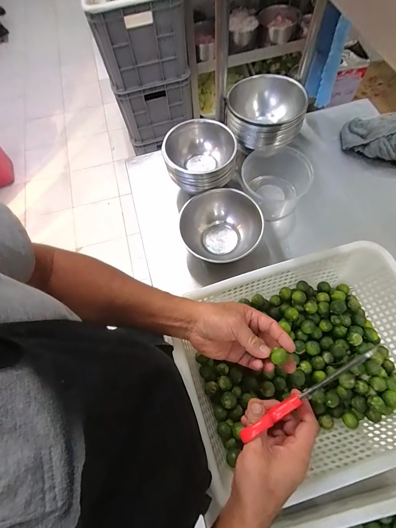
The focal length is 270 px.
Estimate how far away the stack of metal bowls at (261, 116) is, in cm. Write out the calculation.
Edges: (225, 110), (307, 110)
Physical size ≈ 18.5 cm
Apparent size = 307 - 225 = 82 px
Depth = focal length × physical size / apparent size = 270 × 18.5 / 82 = 60.9 cm
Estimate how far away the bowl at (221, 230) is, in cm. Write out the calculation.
Edges: (178, 226), (264, 226)
Physical size ≈ 18.5 cm
Apparent size = 264 - 178 = 86 px
Depth = focal length × physical size / apparent size = 270 × 18.5 / 86 = 58.1 cm
